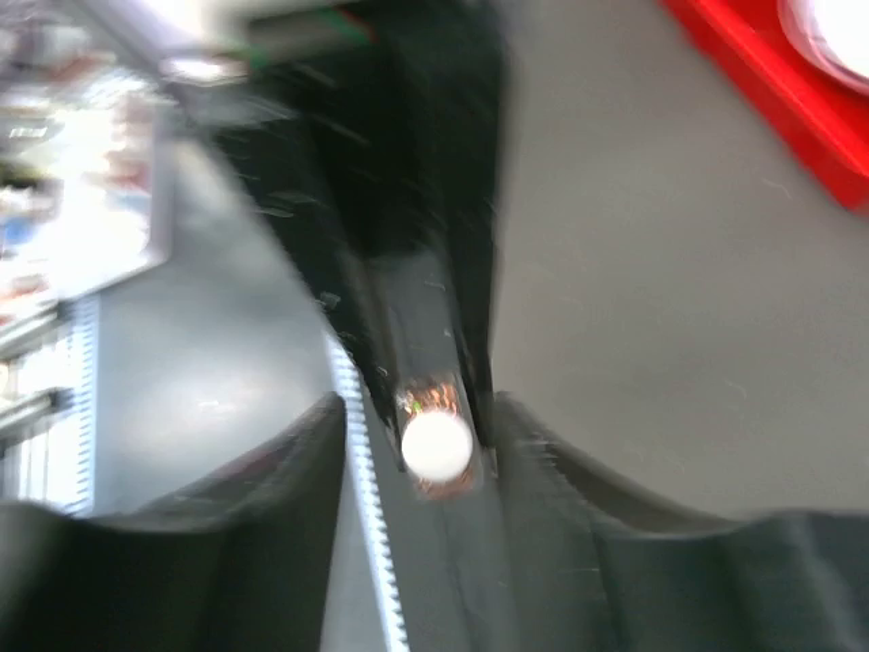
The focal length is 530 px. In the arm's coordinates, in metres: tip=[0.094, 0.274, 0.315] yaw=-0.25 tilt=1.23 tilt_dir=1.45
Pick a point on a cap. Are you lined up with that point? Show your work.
Cap: pixel (436, 446)
Where the gripper would land if it went straight down: (423, 403)
Error right in the picture ≈ 0.006 m
Error up in the picture ≈ -0.012 m
Picture right, in the arm's axes = (cos(yaw), sin(yaw)) = (cos(-0.25), sin(-0.25)) = (0.969, -0.247)
Picture up, in the arm's axes = (-sin(yaw), cos(yaw)) = (0.247, 0.969)
Move = error right × picture right + error up × picture up = 0.006 × (0.969, -0.247) + (-0.012) × (0.247, 0.969) = (0.003, -0.013) m
New position = tip + move = (0.094, 0.274) + (0.003, -0.013) = (0.097, 0.261) m
Length of the move = √(0.003² + (-0.013)²) = 0.013 m
Lined up (within 0.02 m)? 0.013 < 0.02, so yes
